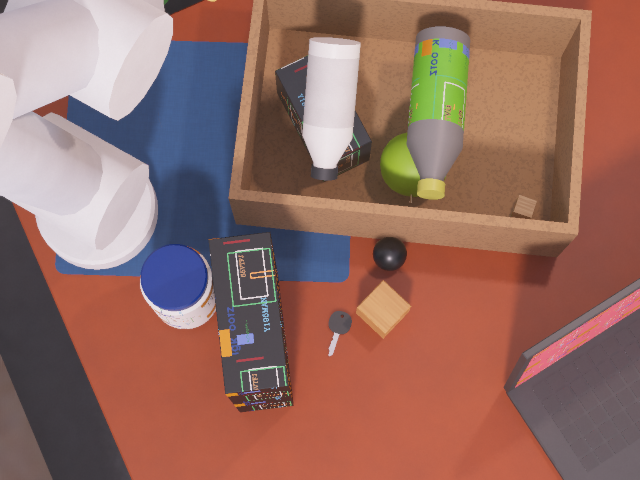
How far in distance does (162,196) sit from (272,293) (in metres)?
0.309

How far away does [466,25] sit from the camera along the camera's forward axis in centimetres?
142.2

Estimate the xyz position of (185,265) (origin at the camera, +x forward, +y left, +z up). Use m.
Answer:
(1.302, 0.144, -0.027)

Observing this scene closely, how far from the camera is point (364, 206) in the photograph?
1.323 m

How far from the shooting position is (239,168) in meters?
1.332

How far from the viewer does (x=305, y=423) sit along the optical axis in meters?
1.392

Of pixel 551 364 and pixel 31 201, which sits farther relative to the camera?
pixel 551 364

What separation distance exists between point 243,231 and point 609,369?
17.79 inches

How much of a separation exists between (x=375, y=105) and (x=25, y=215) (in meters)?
0.437

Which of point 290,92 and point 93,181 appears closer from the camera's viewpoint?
point 93,181

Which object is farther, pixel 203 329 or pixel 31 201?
pixel 203 329

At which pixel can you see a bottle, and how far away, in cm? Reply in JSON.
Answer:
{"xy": [437, 105], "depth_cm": 132.9}

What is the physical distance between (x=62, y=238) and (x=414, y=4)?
483mm

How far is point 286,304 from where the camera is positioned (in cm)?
142.2

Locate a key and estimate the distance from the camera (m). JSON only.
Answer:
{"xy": [338, 327], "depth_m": 1.412}

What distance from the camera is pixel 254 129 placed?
56.22 inches

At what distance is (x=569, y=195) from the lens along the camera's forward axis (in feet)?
4.357

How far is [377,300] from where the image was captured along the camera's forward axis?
137.8 cm

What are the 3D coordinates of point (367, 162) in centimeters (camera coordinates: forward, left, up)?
(145.5, -5.7, 9.2)
